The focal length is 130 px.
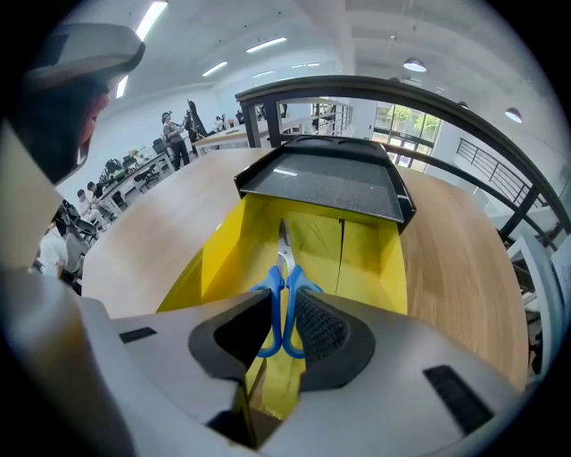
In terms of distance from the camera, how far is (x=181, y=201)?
11.53 inches

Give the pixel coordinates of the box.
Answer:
(368, 259)

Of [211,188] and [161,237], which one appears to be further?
[211,188]

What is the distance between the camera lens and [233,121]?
15.579 feet

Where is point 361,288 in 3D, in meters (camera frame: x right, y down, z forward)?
(0.089, 0.074, 0.136)

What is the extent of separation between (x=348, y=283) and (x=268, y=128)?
0.672 meters

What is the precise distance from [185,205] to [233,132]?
1145 mm

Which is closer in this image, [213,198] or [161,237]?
[161,237]

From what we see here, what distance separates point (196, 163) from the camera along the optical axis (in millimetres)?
510

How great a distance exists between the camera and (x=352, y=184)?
0.518 feet

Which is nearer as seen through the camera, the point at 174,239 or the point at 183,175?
the point at 174,239

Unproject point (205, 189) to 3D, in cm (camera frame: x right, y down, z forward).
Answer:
(-20.4, -9.2, 31.3)

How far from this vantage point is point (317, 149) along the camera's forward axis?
0.728 feet

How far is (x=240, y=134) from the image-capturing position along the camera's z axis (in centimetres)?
92.1

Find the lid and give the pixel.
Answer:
(326, 184)

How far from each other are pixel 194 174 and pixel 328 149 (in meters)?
0.444

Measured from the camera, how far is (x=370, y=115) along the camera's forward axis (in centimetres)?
402.8

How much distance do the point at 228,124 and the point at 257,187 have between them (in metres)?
6.873

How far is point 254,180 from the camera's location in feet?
0.599
